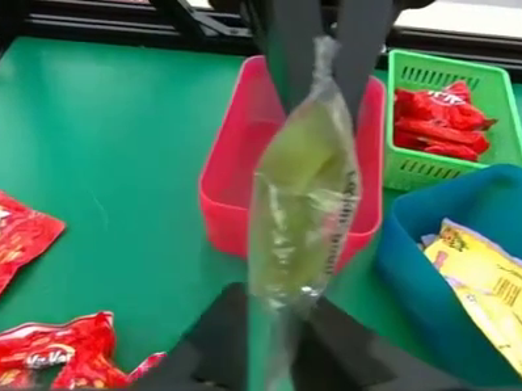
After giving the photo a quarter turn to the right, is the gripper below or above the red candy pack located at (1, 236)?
below
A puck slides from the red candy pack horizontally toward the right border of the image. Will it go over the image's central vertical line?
yes
